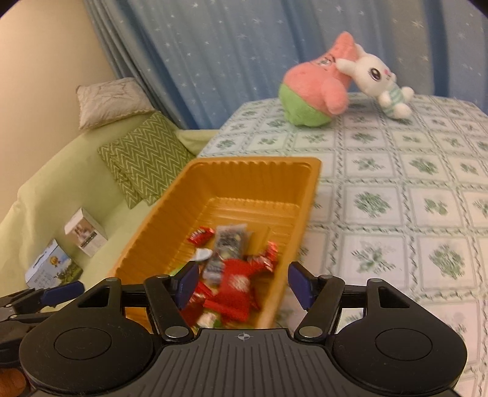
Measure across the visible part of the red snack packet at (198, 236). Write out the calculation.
Real span ≈ 3.4 cm
Edge pixels: (192, 243), (209, 227)
Apparent span = √((209 − 192)² + (243 − 227)²) = 23 px
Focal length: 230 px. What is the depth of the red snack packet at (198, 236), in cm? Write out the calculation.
Distance from the camera = focal length × real span ÷ apparent span = 230 × 3.4 ÷ 23 = 34.0 cm
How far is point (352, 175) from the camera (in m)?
0.33
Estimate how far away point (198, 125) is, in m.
1.30
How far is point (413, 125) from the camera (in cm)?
36.9
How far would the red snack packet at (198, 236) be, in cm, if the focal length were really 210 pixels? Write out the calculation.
Distance from the camera = focal length × real span ÷ apparent span = 210 × 3.4 ÷ 23 = 31.0 cm
